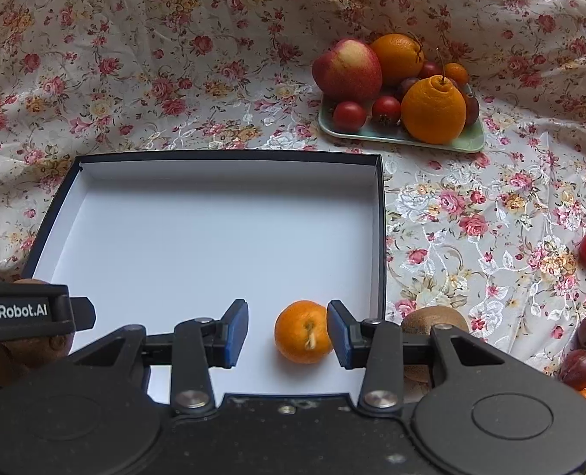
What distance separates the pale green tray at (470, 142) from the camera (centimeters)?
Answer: Its depth is about 29.8 cm.
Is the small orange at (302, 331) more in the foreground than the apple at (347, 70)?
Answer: yes
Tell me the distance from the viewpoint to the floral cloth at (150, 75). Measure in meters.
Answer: The floral cloth at (150, 75) sits about 0.330 m away.
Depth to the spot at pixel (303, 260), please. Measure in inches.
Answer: Close to 9.8 in.
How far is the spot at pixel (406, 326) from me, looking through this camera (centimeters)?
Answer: The camera is 19.2 cm from the spot at pixel (406, 326).
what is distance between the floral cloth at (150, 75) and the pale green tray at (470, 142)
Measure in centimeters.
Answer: Somewhere around 37.8 cm.
